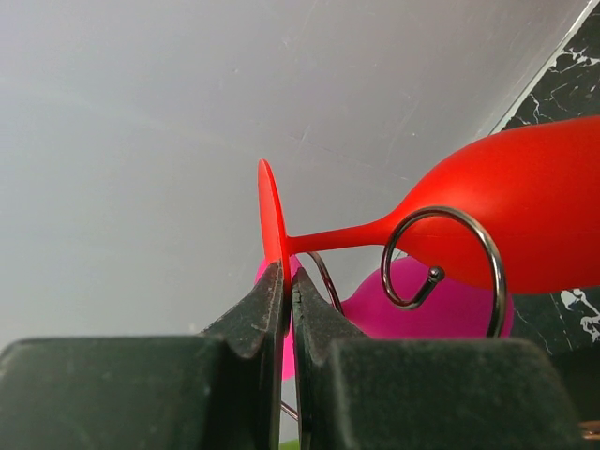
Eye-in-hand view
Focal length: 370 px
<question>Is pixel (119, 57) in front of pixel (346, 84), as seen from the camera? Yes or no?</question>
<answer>Yes</answer>
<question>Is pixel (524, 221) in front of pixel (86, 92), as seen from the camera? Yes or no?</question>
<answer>Yes</answer>
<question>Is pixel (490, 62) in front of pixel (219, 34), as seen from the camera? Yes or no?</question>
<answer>No</answer>
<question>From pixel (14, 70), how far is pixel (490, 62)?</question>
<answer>0.516 m</answer>
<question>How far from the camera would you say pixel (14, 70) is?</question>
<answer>0.337 m</answer>
